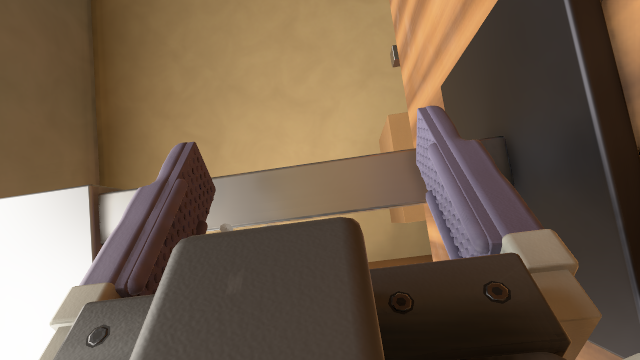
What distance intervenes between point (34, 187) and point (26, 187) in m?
0.070

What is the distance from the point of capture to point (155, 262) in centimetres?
11.0

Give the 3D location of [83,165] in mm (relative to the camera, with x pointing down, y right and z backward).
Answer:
(-137, -2240, -3328)

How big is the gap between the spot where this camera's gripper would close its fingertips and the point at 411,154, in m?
0.062

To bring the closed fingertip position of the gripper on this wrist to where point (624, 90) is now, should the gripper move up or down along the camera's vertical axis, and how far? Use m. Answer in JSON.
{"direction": "up", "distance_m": 0.018}

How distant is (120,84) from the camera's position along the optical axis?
142.48 inches

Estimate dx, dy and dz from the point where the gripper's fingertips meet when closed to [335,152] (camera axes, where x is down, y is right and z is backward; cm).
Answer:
(-24.8, 15.2, -318.0)

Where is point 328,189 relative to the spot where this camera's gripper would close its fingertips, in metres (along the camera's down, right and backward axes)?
(0.018, 0.009, -0.032)

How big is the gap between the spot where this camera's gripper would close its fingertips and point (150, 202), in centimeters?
6.8

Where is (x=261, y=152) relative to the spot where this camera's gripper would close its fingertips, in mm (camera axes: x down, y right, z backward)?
(-253, -561, -3244)

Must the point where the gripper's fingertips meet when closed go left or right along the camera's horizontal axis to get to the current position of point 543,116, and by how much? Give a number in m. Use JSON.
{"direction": "right", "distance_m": 0.100}

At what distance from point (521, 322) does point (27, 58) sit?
385.3cm

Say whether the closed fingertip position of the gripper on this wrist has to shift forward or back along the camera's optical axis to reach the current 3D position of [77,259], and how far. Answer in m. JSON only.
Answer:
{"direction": "forward", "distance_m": 0.035}

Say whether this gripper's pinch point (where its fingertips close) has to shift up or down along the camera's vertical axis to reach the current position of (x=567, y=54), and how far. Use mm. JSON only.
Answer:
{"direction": "up", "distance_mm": 33}

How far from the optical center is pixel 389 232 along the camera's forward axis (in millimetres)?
3207

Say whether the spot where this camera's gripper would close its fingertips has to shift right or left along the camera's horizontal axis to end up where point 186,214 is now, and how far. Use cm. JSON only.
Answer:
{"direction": "left", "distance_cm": 4.6}

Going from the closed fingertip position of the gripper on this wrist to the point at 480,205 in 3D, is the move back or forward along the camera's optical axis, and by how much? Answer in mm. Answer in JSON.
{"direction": "back", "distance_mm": 61}

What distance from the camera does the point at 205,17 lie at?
362.3 centimetres

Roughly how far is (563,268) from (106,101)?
168.02 inches

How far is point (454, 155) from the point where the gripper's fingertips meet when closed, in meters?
0.065
